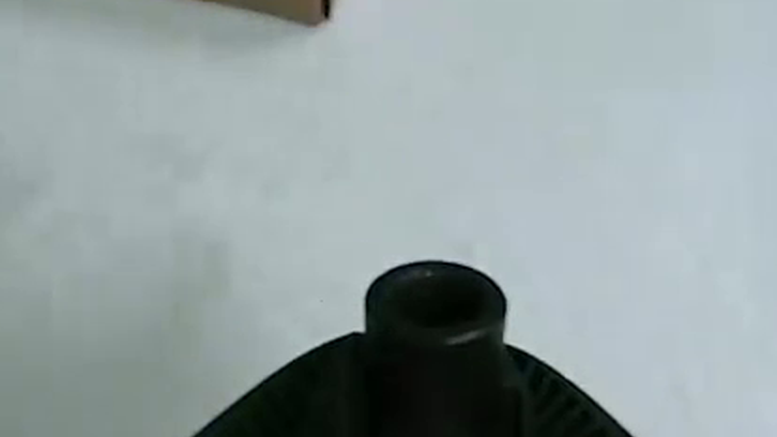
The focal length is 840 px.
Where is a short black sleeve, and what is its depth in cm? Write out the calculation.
Position in the image: (432, 392)
Endpoints: (363, 398), (518, 398)
Apparent size = 518 − 363 = 155 px
Actual size ≈ 2.3 cm
Depth = focal length × actual size / apparent size = 840 × 2.3 / 155 = 12.5 cm
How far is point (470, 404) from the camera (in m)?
0.122
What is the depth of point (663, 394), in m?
0.244
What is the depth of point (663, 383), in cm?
24.6
